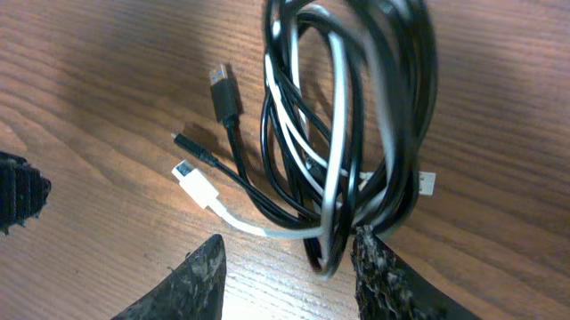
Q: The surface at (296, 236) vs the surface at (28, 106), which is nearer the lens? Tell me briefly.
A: Closer: the surface at (296, 236)
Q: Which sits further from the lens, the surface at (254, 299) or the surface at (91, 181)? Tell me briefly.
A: Farther: the surface at (91, 181)
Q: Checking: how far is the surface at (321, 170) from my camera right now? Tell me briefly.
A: It's 16.0 cm away.
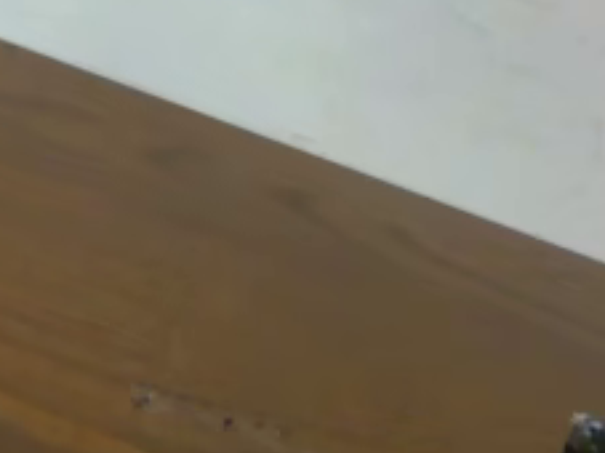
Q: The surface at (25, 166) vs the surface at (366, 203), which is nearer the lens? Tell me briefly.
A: Closer: the surface at (25, 166)
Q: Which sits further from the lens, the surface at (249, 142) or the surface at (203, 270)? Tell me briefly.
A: Farther: the surface at (249, 142)
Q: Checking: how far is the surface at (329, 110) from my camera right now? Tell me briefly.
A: It's 60.3 cm away.
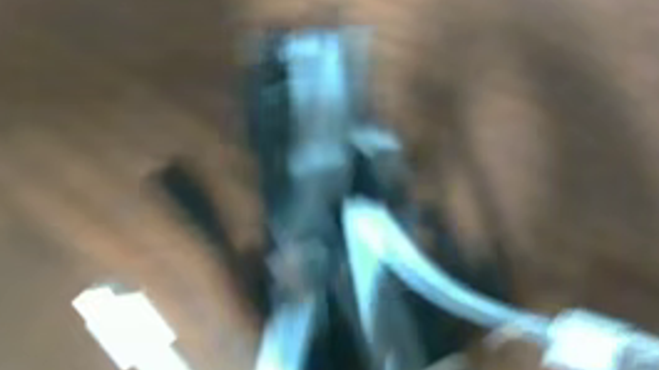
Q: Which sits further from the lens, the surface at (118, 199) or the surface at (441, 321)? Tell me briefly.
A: Farther: the surface at (118, 199)
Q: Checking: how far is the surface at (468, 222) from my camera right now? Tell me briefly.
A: It's 23.6 cm away.
